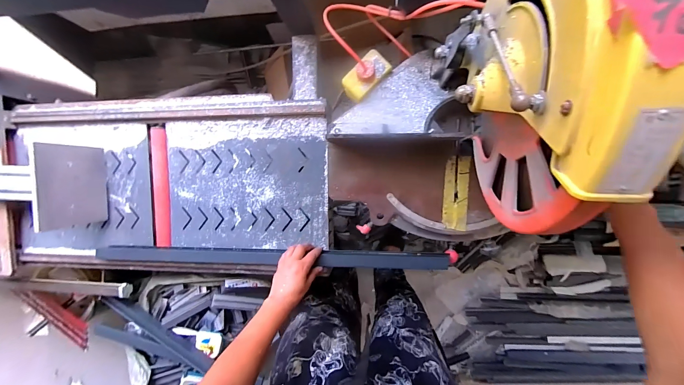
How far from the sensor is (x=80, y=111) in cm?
75.1

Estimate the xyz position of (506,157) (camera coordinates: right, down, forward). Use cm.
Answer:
(20.3, -4.3, 35.6)

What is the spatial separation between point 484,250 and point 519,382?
1016 mm

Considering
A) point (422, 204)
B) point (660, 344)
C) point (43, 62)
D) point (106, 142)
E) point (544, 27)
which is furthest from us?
point (43, 62)

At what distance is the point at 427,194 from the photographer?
64.2 cm

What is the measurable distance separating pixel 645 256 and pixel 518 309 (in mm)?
1111

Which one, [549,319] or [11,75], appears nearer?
[11,75]

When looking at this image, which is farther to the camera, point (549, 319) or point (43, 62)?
point (549, 319)

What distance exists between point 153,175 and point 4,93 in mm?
444

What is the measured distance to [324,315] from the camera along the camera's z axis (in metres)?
0.705

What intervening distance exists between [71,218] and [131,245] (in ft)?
0.603

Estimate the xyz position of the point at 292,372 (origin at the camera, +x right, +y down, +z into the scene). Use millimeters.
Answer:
(-96, 345, 553)

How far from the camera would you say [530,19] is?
0.883 feet

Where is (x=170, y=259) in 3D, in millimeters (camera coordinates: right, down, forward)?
(-434, 169, 731)

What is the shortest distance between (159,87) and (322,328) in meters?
1.579

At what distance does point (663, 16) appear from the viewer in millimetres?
162

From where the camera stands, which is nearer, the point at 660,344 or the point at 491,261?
the point at 660,344

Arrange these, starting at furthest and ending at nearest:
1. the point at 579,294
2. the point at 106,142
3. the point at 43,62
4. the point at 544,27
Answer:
the point at 579,294
the point at 43,62
the point at 106,142
the point at 544,27

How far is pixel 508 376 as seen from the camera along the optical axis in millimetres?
1270

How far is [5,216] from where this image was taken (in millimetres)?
762

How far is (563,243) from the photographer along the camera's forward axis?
1188mm

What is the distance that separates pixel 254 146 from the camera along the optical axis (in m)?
0.687

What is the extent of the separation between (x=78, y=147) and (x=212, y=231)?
35.0 centimetres
